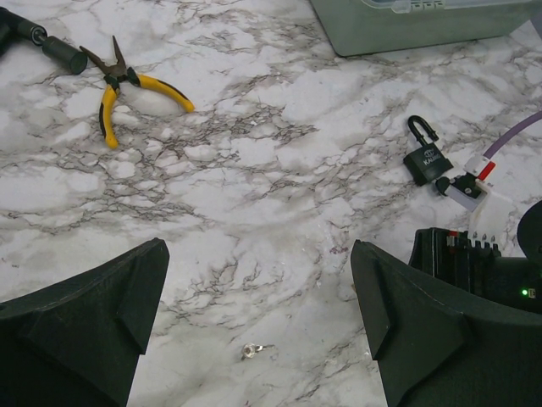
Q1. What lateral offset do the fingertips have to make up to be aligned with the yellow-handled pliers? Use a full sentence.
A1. I need to move sideways to line up with the yellow-handled pliers, and the move is 188 mm left.

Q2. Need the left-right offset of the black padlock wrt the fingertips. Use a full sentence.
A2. In the left-right direction, the black padlock is displaced from the claw by 220 mm right.

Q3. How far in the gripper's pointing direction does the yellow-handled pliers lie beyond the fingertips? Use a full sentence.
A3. The axial distance from the jaws to the yellow-handled pliers is 310 mm.

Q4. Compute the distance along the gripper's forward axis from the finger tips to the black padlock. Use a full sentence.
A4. To be level with the black padlock, the gripper must still advance 262 mm.

